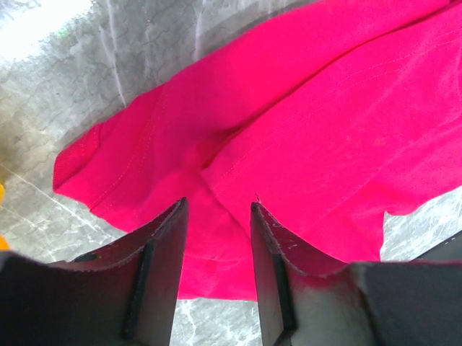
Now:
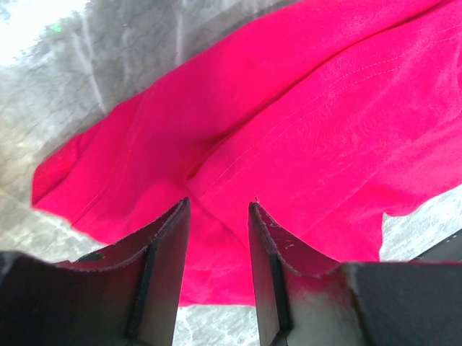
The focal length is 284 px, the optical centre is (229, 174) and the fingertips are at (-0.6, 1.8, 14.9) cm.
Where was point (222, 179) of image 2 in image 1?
[233, 171]
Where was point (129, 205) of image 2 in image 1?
[144, 193]
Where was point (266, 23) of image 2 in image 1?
[280, 22]
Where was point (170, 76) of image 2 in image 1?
[188, 70]
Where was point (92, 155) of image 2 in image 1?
[112, 144]
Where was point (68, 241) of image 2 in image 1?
[81, 229]
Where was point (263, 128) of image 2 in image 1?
[274, 123]
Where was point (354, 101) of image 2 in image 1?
[360, 99]
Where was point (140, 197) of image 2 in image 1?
[154, 187]
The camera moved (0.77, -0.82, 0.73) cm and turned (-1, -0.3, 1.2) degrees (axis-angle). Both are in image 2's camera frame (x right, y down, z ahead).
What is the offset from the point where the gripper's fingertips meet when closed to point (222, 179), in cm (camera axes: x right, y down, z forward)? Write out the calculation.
Same point in image 1: (233, 171)
Lens distortion: small
Corrected for the turn = (233, 171) rotated by (1, 0.3, -1.2) degrees = (234, 166)
Shift in y = 166 - 179 = -13 px
Pixels from centre = 166 - 174 = -8 px
Depth = (focal length · move down - pixels from centre · move ahead) / shift = (284 · (-0.82) - (-8) · 0.73) / (-13) = (-232.88 - (-5.84)) / (-13) = -227.04 / (-13) = 17.5 cm
Right of the camera = (x - centre x) · depth / focal length = (222 - 229) · 17.5 / 284 = -0.4 cm
Down from the camera = (y - centre y) · depth / focal length = (179 - 174) · 17.5 / 284 = 0.3 cm
Offset = (right, down, depth) - fingertips = (-0.4, 0.3, 17.5) - (-0.6, 1.8, 14.9) = (0.2, -1.5, 2.6) cm
Would closing now pinch that exact spot? no
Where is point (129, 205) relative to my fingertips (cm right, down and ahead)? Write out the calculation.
Same point in image 1: (144, 193)
Lens distortion: small
Corrected for the turn = (144, 193) rotated by (1, 0.3, -1.2) degrees = (146, 190)
Shift in x = 146 - 129 = 17 px
Pixels from centre = 146 - 229 = -83 px
Depth = (focal length · move right - pixels from centre · move ahead) / shift = (284 · 0.77 - (-83) · 0.73) / 17 = (218.68 - (-60.59)) / 17 = 279.27 / 17 = 16.4 cm
Right of the camera = (x - centre x) · depth / focal length = (129 - 229) · 16.4 / 284 = -5.8 cm
Down from the camera = (y - centre y) · depth / focal length = (205 - 174) · 16.4 / 284 = 1.8 cm
Offset = (right, down, depth) - fingertips = (-5.8, 1.8, 16.4) - (-0.6, 1.8, 14.9) = (-5.2, 0.0, 1.5) cm
Would closing now pinch that exact spot? no
